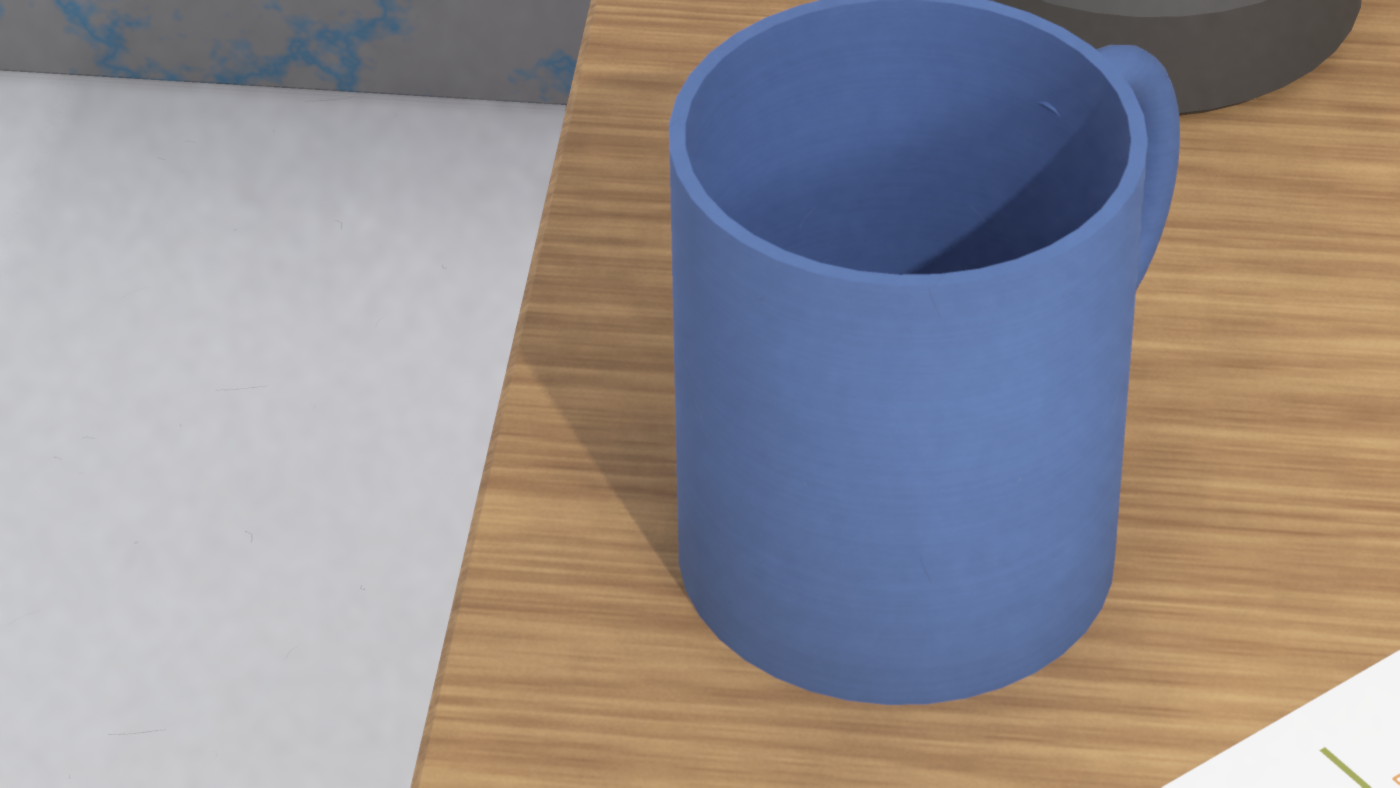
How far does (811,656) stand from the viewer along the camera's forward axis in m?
0.77

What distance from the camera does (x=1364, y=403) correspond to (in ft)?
2.73

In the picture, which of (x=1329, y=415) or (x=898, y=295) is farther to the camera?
(x=1329, y=415)

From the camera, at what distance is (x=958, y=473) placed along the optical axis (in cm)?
73.2

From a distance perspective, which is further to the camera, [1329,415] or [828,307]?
[1329,415]

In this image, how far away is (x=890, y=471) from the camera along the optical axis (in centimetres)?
73.0

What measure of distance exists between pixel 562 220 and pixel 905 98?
0.13 m

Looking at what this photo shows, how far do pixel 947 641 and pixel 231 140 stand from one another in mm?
1349

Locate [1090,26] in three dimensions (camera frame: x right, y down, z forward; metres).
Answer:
(0.086, -0.081, 0.887)

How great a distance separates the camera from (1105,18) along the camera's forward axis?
0.89 meters

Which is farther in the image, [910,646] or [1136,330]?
[1136,330]

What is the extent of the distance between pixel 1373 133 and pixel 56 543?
3.446 ft

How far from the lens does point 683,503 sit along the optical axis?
78.0 centimetres

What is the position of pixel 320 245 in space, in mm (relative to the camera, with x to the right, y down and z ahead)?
(-189, -74, 2001)

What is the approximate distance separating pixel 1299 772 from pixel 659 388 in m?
0.17

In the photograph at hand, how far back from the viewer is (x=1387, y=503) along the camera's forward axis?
0.81 meters

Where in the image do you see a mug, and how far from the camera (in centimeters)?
(918,404), 71.9 centimeters

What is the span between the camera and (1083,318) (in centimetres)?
72.2
